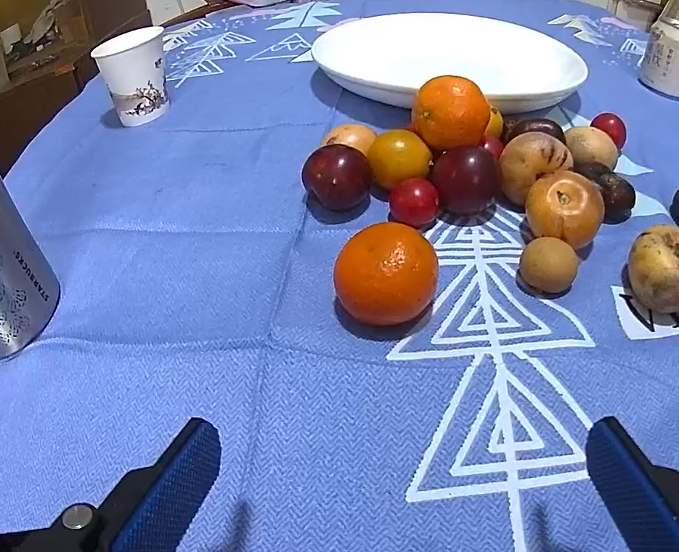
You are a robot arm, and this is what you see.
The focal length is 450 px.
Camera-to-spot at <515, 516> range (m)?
The image puts the spot at <515, 516> at a depth of 0.134 metres.
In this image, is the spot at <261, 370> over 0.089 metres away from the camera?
yep
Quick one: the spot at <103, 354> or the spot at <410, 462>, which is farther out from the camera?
Ranking the spot at <410, 462> and the spot at <103, 354> by depth, the farther comes out as the spot at <103, 354>.
